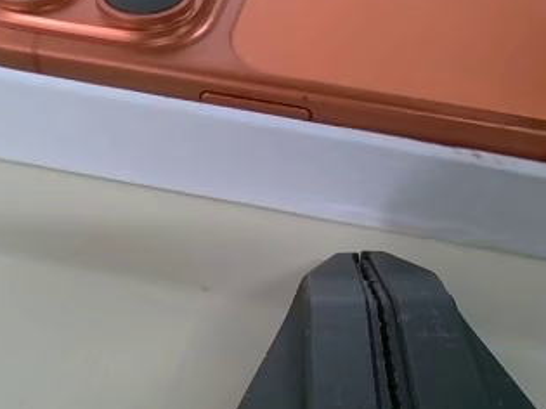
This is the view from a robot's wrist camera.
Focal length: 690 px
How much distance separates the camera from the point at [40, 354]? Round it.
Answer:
0.10 metres
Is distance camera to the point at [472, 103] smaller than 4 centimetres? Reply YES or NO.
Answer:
NO
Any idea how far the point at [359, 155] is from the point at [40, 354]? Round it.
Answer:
0.05 metres
